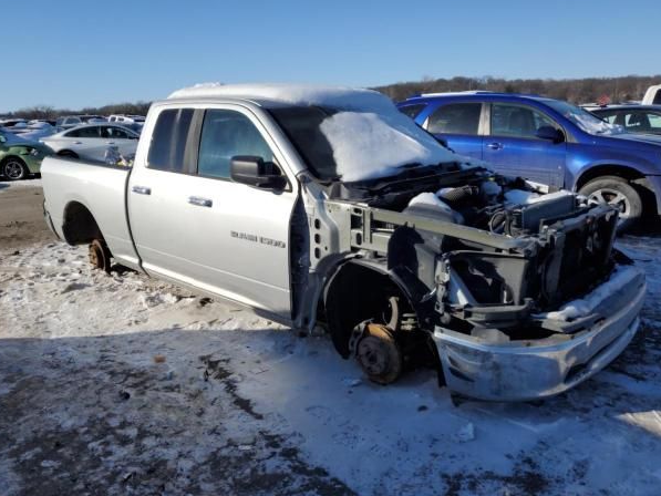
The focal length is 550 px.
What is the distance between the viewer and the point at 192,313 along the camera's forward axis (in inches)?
189

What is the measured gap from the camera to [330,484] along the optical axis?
2.66 m

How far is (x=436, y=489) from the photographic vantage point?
260 cm

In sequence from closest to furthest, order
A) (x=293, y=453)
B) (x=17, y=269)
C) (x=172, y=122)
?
(x=293, y=453) → (x=172, y=122) → (x=17, y=269)

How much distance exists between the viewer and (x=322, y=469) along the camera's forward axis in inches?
109

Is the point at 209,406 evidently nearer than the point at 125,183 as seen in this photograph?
Yes

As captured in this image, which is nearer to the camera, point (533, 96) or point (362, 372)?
point (362, 372)

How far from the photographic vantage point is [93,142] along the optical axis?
15.5 metres

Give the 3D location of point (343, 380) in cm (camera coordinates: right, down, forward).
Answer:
(9, 86, 361)

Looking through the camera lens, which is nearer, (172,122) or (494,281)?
(494,281)

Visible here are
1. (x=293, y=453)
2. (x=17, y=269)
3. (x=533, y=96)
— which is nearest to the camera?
(x=293, y=453)

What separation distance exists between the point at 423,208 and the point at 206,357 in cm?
194

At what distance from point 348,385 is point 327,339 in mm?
705

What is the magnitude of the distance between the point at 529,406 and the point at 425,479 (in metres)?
0.93

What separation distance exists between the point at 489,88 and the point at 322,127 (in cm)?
4778

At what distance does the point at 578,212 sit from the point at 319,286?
168 cm

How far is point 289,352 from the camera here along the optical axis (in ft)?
13.2

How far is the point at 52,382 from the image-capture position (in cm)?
371

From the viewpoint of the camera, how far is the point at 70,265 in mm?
6377

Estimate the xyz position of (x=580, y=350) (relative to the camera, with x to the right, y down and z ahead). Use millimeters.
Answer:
(1271, 520, 2818)

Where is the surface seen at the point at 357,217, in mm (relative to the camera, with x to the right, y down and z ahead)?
(156, -178, 3237)

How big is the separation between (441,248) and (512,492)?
122cm

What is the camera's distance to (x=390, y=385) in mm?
3489
